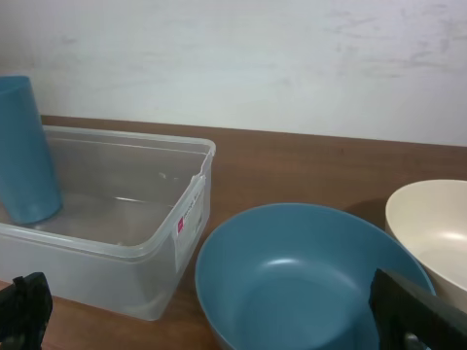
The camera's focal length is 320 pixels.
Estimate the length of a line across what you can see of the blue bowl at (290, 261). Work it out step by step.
Physical span ≈ 16.5 cm
Opposite edges: (196, 276), (427, 276)
Span in the image = 427 - 196 = 231 px
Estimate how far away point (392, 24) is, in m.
0.475
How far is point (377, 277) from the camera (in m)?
0.092
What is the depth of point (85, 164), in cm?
43.0
